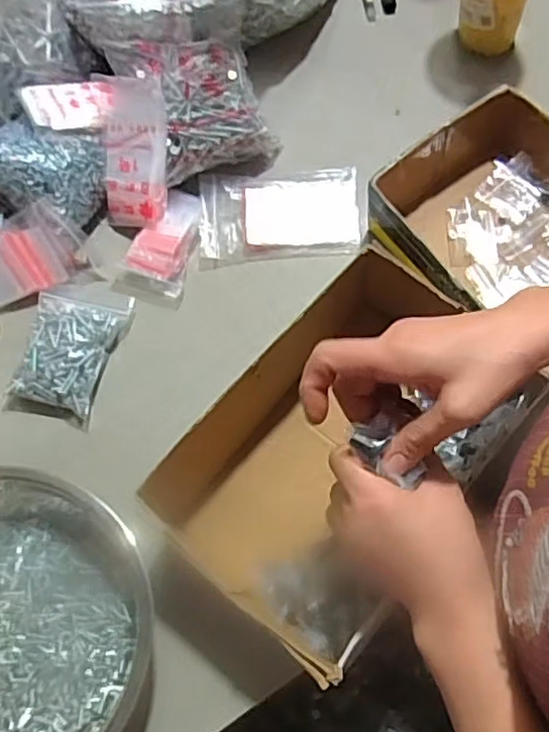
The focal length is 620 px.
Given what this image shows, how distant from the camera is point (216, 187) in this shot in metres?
0.653

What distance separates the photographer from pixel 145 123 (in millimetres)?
617

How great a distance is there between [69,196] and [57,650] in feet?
1.312

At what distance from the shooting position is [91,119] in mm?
635

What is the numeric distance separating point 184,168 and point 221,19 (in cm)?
15.5

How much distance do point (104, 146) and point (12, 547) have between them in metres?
0.369

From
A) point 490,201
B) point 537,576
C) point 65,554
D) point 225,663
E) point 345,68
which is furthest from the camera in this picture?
point 345,68

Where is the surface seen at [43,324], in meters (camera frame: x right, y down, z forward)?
(-0.198, -0.032, 0.611)

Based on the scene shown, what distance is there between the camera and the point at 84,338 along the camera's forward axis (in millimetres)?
601

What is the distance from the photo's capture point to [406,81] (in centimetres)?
68.7

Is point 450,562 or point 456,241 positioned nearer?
point 450,562

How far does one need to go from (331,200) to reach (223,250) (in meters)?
0.118

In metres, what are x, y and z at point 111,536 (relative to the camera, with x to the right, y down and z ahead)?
(-0.131, 0.148, 0.545)

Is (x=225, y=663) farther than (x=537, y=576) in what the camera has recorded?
Yes

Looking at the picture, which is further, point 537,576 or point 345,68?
point 345,68

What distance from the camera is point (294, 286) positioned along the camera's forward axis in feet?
2.031

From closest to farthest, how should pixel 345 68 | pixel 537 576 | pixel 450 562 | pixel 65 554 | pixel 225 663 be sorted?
pixel 537 576
pixel 450 562
pixel 225 663
pixel 65 554
pixel 345 68

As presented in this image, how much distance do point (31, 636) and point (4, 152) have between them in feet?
1.366

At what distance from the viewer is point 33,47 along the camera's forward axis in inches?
25.24

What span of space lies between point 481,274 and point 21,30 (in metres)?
0.469

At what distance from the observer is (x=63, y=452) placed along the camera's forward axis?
1.941 ft

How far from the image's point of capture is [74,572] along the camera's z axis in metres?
0.552

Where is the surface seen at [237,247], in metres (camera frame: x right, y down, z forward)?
(-0.028, -0.110, 0.632)
